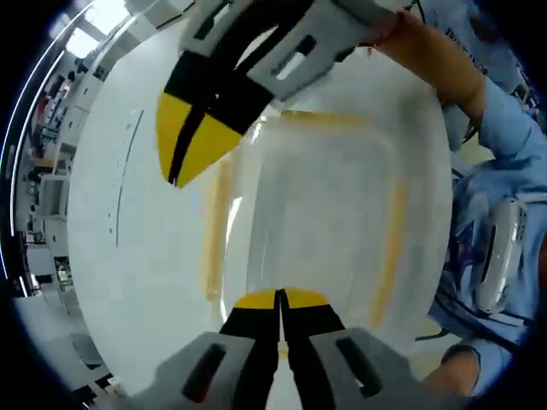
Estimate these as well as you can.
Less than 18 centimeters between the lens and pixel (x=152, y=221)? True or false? false
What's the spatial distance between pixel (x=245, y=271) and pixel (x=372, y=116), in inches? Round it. They're about 10 inches apart.
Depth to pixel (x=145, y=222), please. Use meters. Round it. It's about 0.24 meters away.
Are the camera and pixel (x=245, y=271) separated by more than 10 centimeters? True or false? true
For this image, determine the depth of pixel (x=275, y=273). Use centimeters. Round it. About 20 centimeters.
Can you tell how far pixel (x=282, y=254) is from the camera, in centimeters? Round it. The depth is 20 centimeters.
